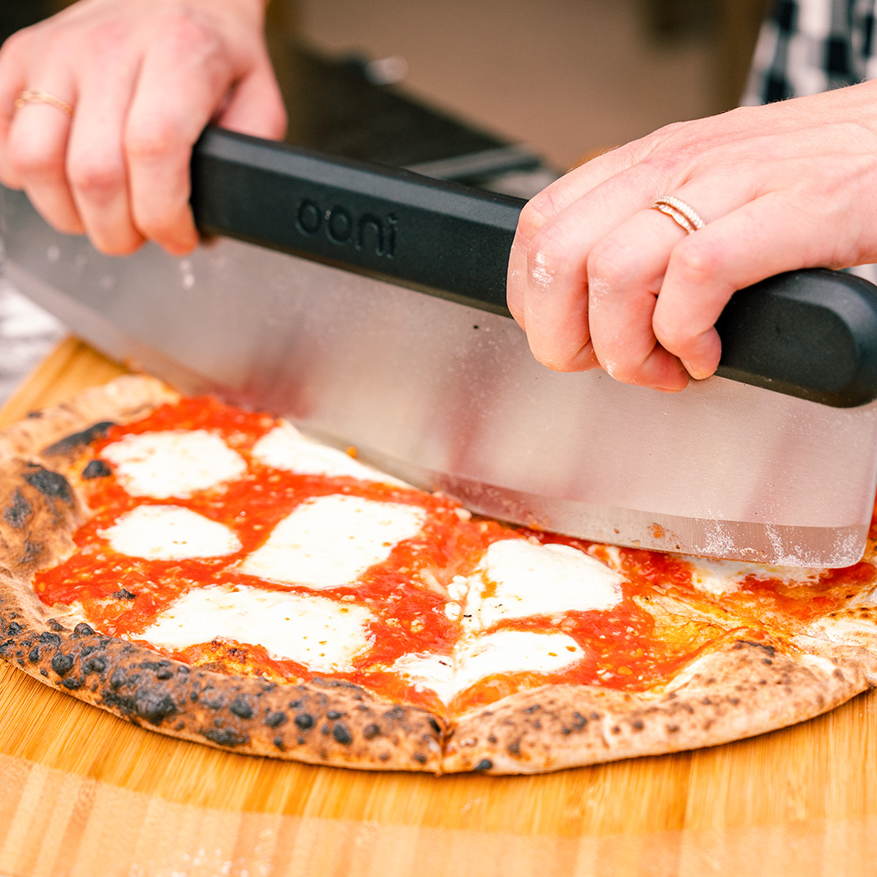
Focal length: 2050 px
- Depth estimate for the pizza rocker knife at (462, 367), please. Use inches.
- Estimated at 25.7 in.
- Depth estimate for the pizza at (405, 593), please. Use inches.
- Estimated at 24.6 in.
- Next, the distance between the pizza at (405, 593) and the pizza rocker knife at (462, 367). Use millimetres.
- roughly 75 mm
